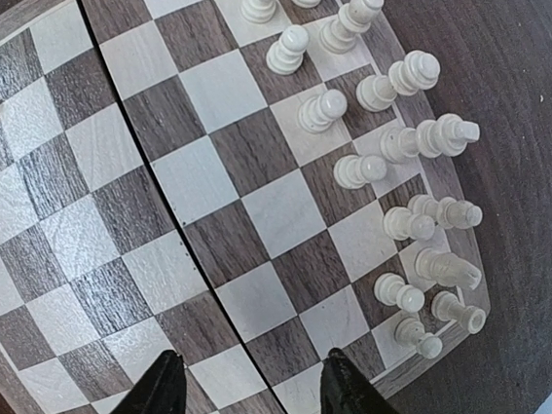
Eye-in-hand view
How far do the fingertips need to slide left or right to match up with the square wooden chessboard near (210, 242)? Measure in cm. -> Left 1.8 cm.
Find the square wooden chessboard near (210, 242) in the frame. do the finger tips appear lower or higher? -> Lower.
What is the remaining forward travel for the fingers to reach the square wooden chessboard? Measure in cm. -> ~5.6 cm.
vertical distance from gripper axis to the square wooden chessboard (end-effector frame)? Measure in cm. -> Up 1.0 cm.
